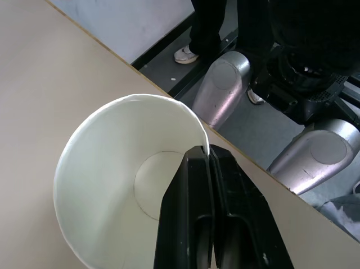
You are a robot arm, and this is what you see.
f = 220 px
[INFO] the cup located at column 112, row 185 or the spot at column 235, row 57 farther away: spot at column 235, row 57
[INFO] the spot at column 271, row 214 distance to camera (centimeters): 6
[INFO] more distant of the spot at column 119, row 176 / the spot at column 317, row 131: spot at column 317, row 131
[INFO] the spot at column 128, row 164 observed depth (centimeters): 14
[INFO] closer to camera (the spot at column 246, row 55 vs the spot at column 128, row 185): spot at column 128, row 185
[INFO] Distance (the cup located at column 112, row 185, the spot at column 271, row 214) (centimeters): 10
[INFO] dist the spot at column 235, row 57 to the spot at column 128, row 164 (centimeters): 31
